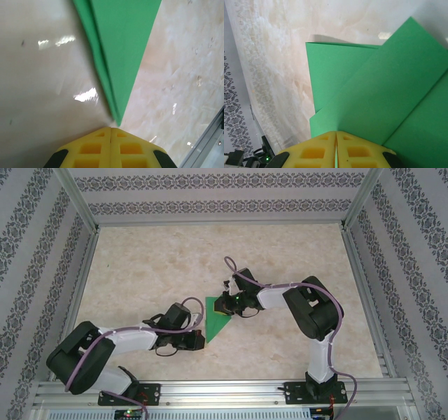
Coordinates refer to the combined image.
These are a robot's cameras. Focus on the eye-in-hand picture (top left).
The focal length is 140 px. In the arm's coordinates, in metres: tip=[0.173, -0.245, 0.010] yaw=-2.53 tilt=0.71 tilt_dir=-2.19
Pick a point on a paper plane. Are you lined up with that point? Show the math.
Paper plane: at (122, 52)
Going straight down, the gripper lands at: (107, 133)
Gap right in the picture ≈ 0.008 m
Gap up in the picture ≈ 0.054 m
Picture right, in the arm's axes = (cos(yaw), sin(yaw)) = (cos(-2.53), sin(-2.53)) = (-0.819, -0.574)
Picture up, in the arm's axes = (-sin(yaw), cos(yaw)) = (0.574, -0.819)
Move = gap right × picture right + gap up × picture up = 0.008 × (-0.819, -0.574) + 0.054 × (0.574, -0.819) = (0.024, -0.049) m
Goal = tip + move = (0.173, -0.245) + (0.024, -0.049) = (0.197, -0.294) m
Distance to move = √(0.024² + (-0.049)²) = 0.055 m
Lined up (within 0.02 m)? 0.055 ≥ 0.02, so no
